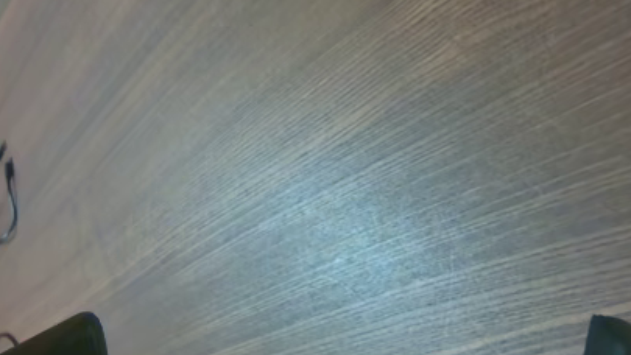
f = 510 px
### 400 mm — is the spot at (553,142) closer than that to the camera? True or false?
True.

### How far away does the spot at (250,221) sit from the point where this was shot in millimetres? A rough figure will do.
330

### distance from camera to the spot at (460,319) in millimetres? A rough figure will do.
232

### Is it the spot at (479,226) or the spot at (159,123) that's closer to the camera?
spot at (479,226)

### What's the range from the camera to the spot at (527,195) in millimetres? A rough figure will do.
210

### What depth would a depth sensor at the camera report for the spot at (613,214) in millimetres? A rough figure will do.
188

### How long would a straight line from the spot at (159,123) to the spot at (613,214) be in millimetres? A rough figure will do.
320

